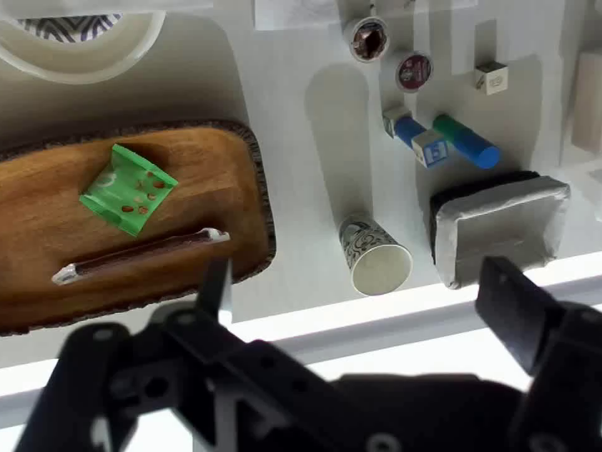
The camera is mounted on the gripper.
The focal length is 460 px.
**Tell me the distance between the camera and the gray-lined container at pixel (501, 201). Spell it out.**
Six hundred fifty-eight millimetres

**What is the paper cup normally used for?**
Holding drinks

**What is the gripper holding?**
The gripper isn't holding anything.

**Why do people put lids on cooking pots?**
To keep heat and steam in

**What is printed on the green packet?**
Small reddish-brown bean or nut shapes

**From the camera, how far is the lone pale cube at pixel (491, 78)? Spell it out.**
Six hundred fifteen millimetres

